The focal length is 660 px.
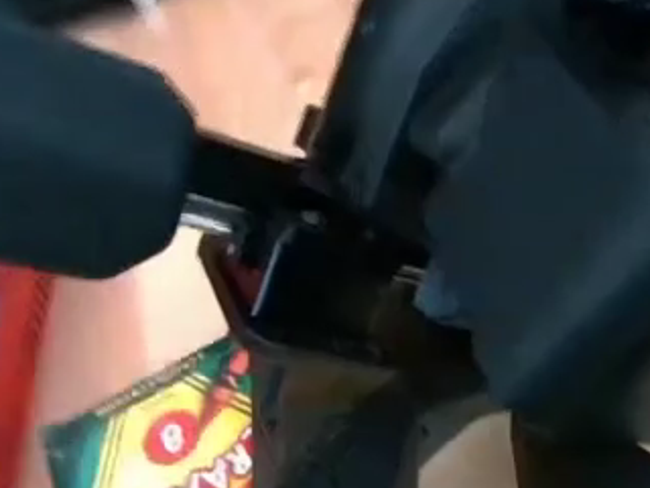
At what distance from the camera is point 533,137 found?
8.1 centimetres

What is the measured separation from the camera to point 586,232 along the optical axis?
0.230 ft

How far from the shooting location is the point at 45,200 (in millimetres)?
99

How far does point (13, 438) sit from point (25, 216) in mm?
139

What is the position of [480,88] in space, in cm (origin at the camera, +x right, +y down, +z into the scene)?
(2.2, -2.2, 9.3)

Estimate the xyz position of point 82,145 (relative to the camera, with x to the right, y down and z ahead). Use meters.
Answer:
(-0.034, -0.014, 0.098)

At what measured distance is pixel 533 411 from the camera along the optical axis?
0.242 feet

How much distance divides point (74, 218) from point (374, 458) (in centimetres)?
5.8

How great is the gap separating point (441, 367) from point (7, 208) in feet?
0.259

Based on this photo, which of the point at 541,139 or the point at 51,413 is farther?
the point at 51,413

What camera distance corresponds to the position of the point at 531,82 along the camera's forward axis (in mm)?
84

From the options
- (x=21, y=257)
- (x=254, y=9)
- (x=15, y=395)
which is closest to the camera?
(x=21, y=257)

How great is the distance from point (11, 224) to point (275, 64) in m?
0.250

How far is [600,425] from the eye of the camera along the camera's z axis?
0.075 meters

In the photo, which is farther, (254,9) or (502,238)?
(254,9)

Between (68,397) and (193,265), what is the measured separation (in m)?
0.064

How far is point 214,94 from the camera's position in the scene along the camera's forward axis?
328 mm

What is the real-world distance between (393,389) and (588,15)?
0.204 ft

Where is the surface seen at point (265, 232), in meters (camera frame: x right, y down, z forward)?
(-0.010, -0.002, 0.117)

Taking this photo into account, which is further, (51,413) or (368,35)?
(51,413)

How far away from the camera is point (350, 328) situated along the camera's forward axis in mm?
122

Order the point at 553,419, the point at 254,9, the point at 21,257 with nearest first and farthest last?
the point at 553,419 → the point at 21,257 → the point at 254,9

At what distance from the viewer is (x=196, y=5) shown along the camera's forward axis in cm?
38.7
